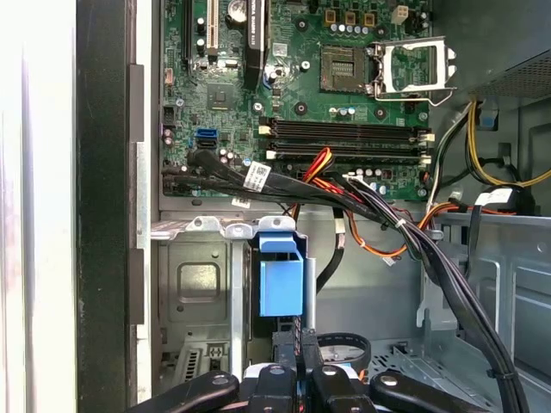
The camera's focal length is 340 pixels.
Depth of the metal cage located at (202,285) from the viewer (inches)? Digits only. 12.1
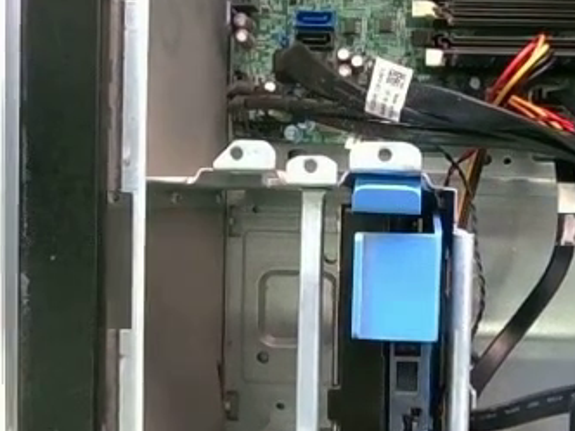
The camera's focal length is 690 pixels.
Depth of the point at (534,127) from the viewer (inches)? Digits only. 8.8
